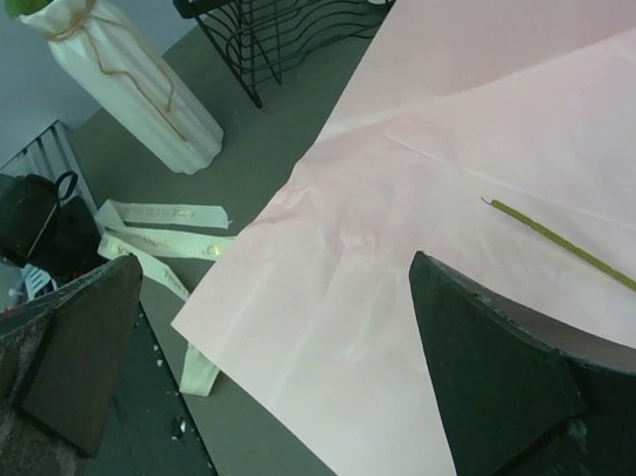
Were the photo reflected across its horizontal midline, where would the pink paper near <507, 86> end up, left or right?

Right

Which side should I shove the vase from, right or left, so it slides out of the frame across the more distant side edge?

Left

Rotate the picture 90 degrees clockwise: which edge, bottom or top, is the vase now closer to?

Top

Which way, right or left, should you tell someone standing behind the camera and facing the same way to turn so the pink paper near <507, 86> is straight ahead?

Right

